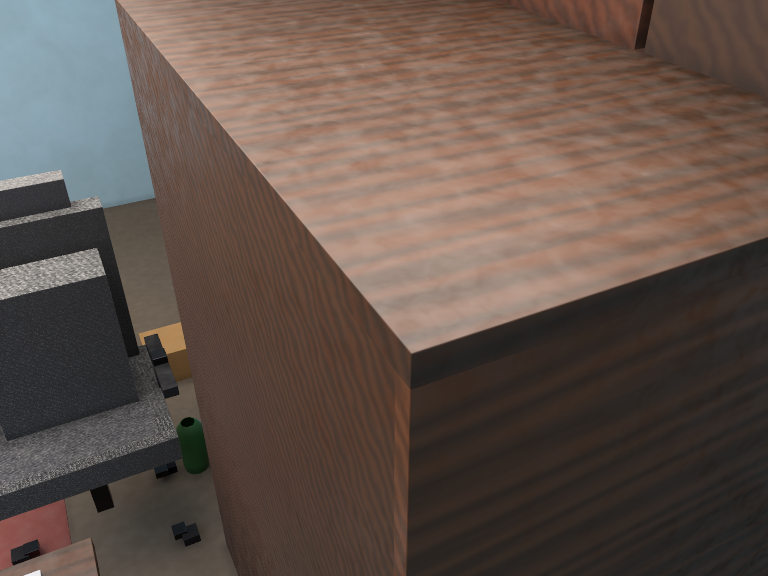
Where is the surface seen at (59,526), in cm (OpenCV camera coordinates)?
(-124.7, 91.6, 275.2)

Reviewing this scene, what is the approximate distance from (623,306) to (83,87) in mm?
4535

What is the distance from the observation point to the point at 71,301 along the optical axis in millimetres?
2170

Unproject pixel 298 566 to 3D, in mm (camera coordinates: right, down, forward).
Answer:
(-157, 512, 1317)

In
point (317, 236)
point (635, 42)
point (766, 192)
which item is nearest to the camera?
point (317, 236)

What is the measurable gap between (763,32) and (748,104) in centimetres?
10.5

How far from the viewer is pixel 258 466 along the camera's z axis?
4.747 feet

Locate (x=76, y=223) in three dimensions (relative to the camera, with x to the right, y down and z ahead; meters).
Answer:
(-0.994, -0.209, 2.317)

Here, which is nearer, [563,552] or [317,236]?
[317,236]

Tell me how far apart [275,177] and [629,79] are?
0.609 meters

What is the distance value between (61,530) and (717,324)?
2.691m

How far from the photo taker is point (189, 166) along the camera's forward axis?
127.0 cm

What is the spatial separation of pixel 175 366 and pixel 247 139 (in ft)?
8.753

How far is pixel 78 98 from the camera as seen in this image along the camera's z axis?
4492mm

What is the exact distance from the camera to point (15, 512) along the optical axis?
218.9 centimetres

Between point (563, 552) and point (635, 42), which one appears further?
point (635, 42)

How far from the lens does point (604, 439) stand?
0.764 metres

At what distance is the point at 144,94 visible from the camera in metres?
1.556

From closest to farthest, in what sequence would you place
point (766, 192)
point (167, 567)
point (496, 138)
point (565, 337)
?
1. point (565, 337)
2. point (766, 192)
3. point (496, 138)
4. point (167, 567)

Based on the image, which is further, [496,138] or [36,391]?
[36,391]

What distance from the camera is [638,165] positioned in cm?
84.7

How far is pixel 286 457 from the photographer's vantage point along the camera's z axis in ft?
3.764

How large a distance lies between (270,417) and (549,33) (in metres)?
0.856
